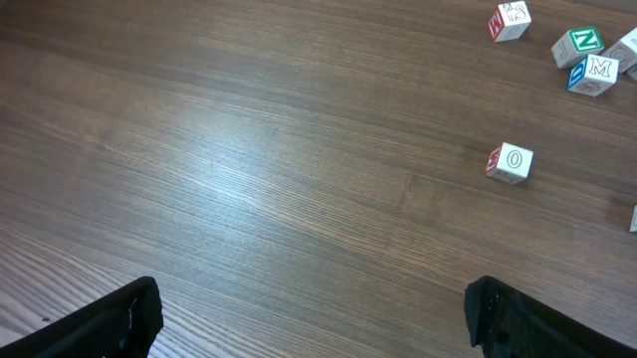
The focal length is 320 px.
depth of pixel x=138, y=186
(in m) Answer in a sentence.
The scene depth at pixel x=138, y=186 is 0.380 m.
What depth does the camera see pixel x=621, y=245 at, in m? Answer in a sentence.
Relative to the camera, pixel x=621, y=245 sits at a depth of 0.331 m.
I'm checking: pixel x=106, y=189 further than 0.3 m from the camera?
yep
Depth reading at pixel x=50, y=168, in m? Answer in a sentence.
Pixel x=50, y=168 is at a depth of 0.393 m.
